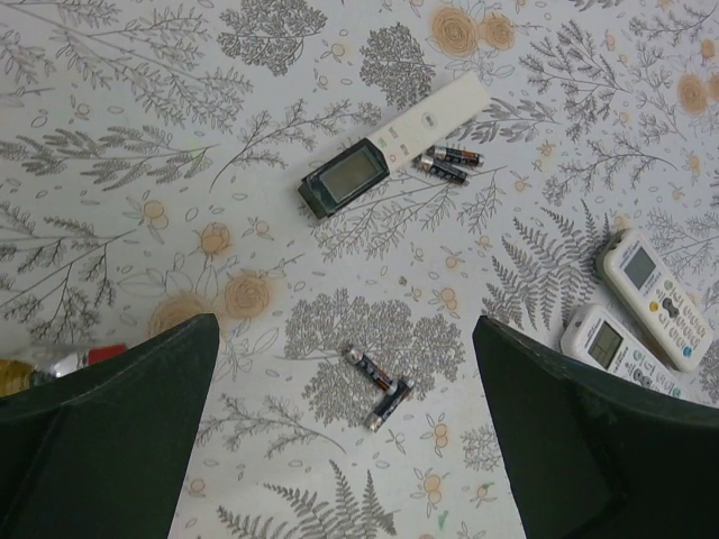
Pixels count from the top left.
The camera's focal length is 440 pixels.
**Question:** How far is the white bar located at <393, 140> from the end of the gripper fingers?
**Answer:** approximately 17.1 centimetres

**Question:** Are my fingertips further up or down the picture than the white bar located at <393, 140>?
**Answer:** down

